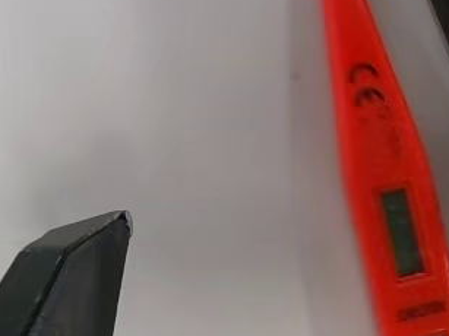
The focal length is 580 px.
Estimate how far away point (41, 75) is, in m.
0.12
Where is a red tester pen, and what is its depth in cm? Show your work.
Position in the image: (392, 215)
Edge pixels: (341, 159), (421, 141)
Size in the image = sqrt((421 - 341)^2 + (159 - 141)^2) = 82 px
True size ≈ 1.5 cm
Depth = focal length * true size / size in the image = 580 * 1.5 / 82 = 10.6 cm
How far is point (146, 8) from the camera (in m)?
0.11
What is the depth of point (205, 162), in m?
0.12
